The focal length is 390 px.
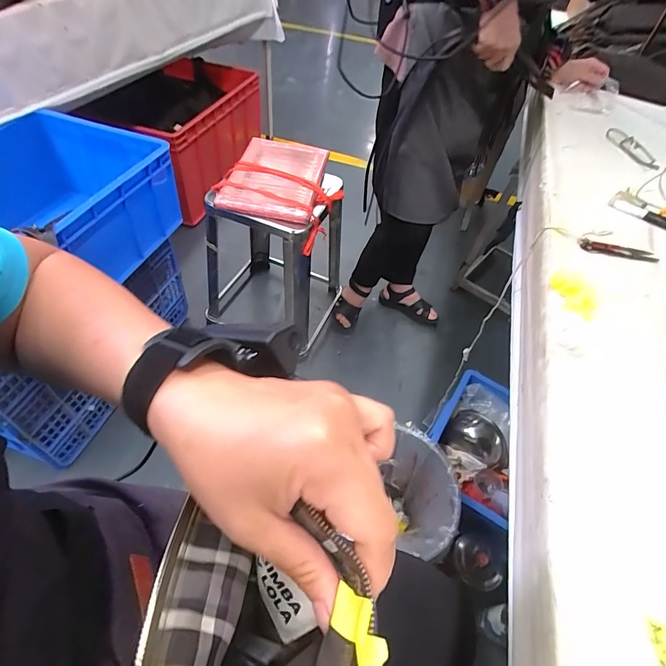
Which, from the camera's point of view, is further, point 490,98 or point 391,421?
point 490,98

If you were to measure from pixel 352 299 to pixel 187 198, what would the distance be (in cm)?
85.4

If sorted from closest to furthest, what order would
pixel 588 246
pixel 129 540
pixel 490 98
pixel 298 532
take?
pixel 298 532 → pixel 129 540 → pixel 588 246 → pixel 490 98

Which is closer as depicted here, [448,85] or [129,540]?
[129,540]

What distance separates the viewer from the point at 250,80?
1847 millimetres

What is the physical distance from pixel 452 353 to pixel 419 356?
11.9cm

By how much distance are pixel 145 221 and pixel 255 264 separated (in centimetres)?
68.4

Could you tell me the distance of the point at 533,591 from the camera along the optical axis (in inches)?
12.05

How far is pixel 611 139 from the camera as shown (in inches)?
31.60

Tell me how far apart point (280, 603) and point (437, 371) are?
129.7 cm

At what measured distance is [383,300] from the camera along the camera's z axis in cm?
150.3

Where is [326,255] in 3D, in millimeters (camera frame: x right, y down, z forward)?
(-25, -281, 1429)

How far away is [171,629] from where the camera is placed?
0.159 metres

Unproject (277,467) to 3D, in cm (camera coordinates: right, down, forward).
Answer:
(-2.2, 5.2, 15.2)

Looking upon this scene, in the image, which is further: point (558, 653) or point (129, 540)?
point (129, 540)

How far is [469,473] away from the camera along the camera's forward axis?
1007mm

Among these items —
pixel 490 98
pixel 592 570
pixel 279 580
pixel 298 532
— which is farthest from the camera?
pixel 490 98

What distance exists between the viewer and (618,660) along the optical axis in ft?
0.839

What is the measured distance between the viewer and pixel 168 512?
0.376 meters

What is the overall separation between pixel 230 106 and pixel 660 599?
2060mm

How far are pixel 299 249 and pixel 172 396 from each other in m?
0.847

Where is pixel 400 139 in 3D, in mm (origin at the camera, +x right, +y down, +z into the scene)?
(147, -427, 869)

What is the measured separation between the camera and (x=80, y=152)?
99.7 centimetres
